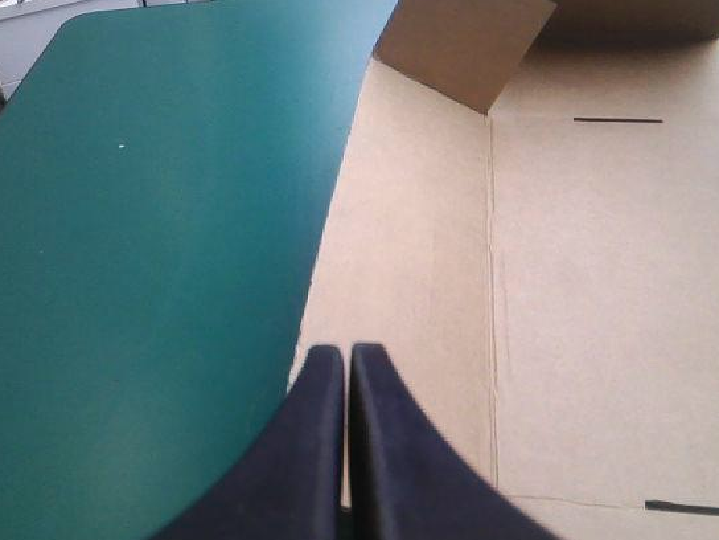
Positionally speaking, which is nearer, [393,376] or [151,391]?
[393,376]

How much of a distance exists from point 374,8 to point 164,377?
480 mm

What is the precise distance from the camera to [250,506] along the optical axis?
71 mm

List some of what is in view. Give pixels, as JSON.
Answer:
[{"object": "flat board", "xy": [591, 266]}]

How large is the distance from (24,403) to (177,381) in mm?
79

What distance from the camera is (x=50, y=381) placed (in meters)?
0.353

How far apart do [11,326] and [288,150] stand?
224 mm

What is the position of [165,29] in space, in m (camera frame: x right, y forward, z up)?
(-0.206, 0.677, 0.255)

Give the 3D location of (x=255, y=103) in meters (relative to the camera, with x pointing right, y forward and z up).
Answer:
(-0.089, 0.552, 0.143)

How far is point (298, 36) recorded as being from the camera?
0.641m

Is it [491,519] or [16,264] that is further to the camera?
[16,264]

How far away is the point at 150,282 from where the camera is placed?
15.82 inches

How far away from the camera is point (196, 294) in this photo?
391 millimetres

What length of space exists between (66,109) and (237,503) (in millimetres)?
580

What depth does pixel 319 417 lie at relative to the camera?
0.091 metres

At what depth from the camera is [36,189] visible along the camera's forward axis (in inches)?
19.02

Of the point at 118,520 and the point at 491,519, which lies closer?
the point at 491,519

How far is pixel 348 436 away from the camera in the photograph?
105 millimetres
